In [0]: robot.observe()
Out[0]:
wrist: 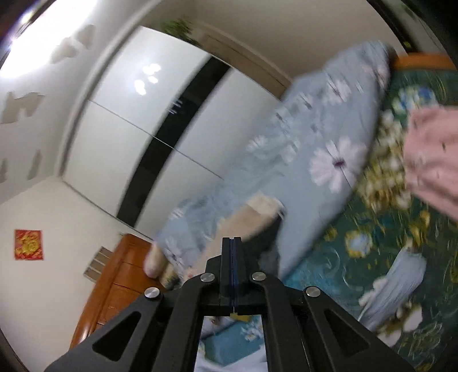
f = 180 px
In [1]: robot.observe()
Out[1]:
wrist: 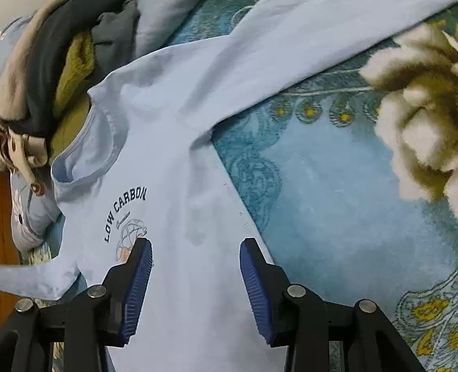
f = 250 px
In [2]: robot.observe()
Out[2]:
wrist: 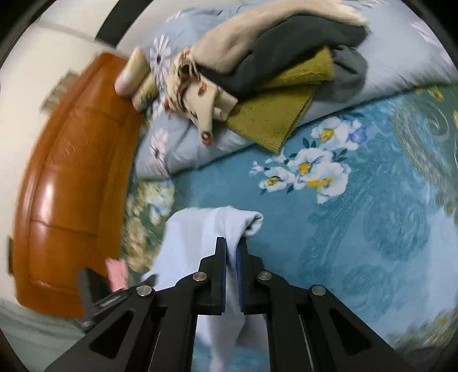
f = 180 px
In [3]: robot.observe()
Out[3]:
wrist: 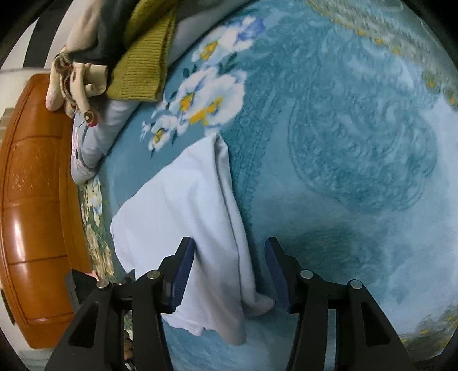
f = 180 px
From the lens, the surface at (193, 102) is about 16.1 cm away.
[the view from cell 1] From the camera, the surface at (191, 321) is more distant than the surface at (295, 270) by 3.6 cm.
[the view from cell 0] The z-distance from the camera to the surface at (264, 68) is 240.5 cm.
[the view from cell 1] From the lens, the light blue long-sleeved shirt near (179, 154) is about 25.3 cm away.
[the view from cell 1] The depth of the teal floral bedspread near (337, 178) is 17.7 cm.
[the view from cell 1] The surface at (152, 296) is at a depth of 25.2 cm.
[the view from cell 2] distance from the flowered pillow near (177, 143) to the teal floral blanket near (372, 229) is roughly 43.8 cm
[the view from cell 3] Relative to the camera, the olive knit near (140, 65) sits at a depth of 16.1 cm.
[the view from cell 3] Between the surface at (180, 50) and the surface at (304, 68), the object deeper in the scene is the surface at (180, 50).
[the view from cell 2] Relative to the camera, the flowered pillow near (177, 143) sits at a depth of 41.3 cm.
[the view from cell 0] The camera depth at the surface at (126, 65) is 113.0 cm.
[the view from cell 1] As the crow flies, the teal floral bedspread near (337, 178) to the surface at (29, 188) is 58.4 cm.
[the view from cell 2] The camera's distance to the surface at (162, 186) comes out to 54.2 cm.
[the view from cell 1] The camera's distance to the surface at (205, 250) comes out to 22.2 cm.
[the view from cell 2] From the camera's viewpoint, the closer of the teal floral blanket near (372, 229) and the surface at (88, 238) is the teal floral blanket near (372, 229).
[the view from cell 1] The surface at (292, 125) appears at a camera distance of 20.0 cm.
